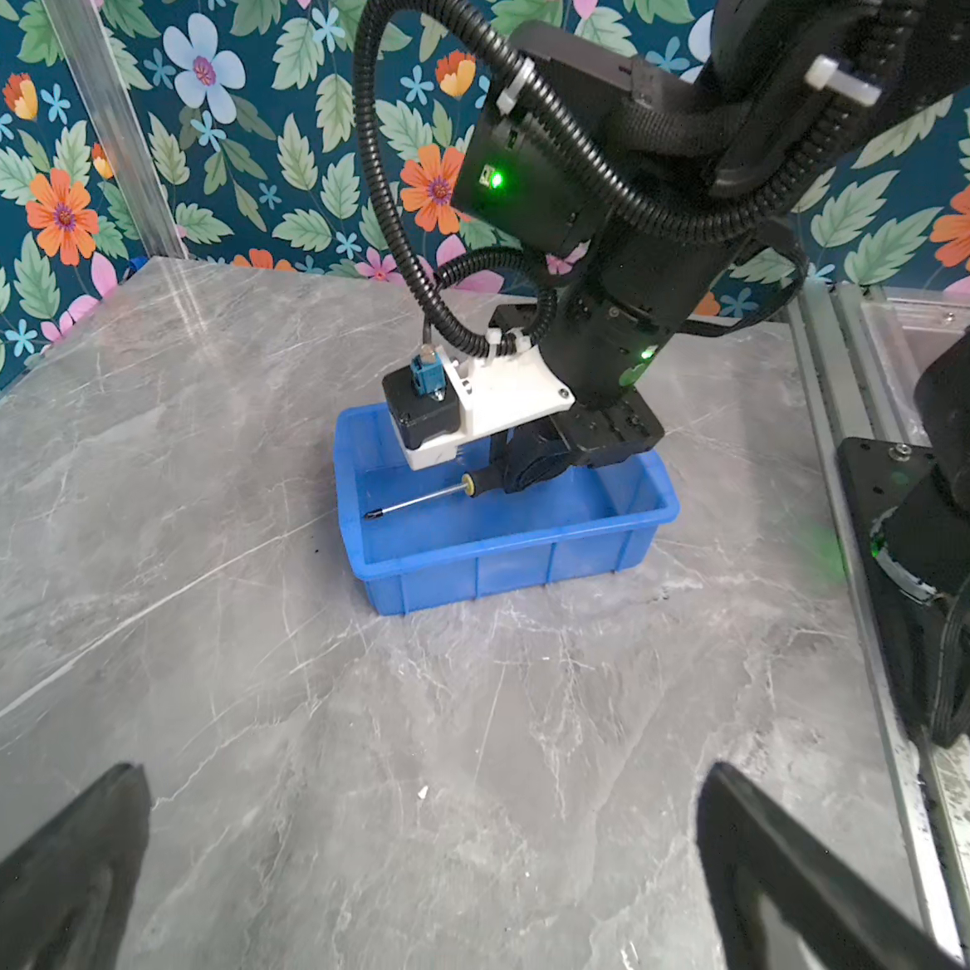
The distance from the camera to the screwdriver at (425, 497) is 41.5 cm.
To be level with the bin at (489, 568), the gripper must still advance 22.4 cm.
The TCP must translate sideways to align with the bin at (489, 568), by 4.0 cm to the right.
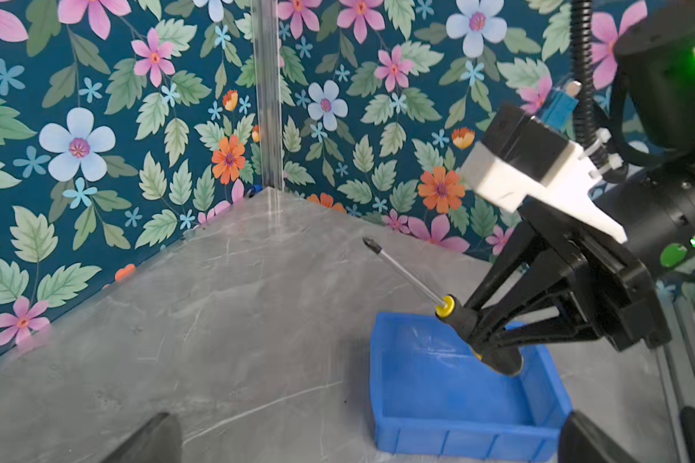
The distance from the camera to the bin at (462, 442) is 37.9 cm.
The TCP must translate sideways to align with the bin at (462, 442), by 9.1 cm to the right.
